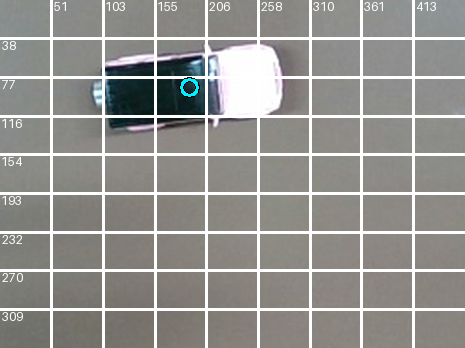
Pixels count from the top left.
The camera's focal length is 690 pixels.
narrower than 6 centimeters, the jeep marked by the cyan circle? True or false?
true
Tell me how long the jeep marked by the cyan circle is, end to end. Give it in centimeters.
The estimated length of the jeep marked by the cyan circle is 13.4 centimeters.
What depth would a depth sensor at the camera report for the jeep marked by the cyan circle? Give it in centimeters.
The distance between the lens and the jeep marked by the cyan circle is 48.0 centimeters.
